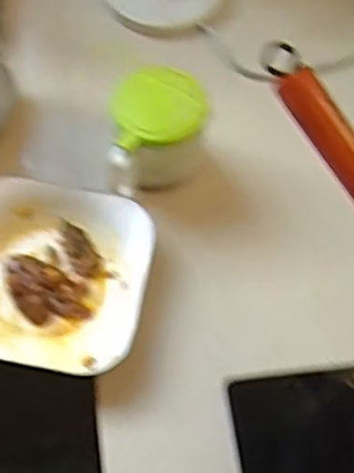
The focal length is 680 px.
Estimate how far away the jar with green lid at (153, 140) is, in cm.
69.2
